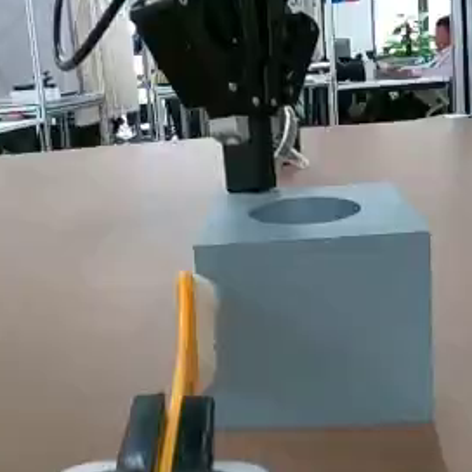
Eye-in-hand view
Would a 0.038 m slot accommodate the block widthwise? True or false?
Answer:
false
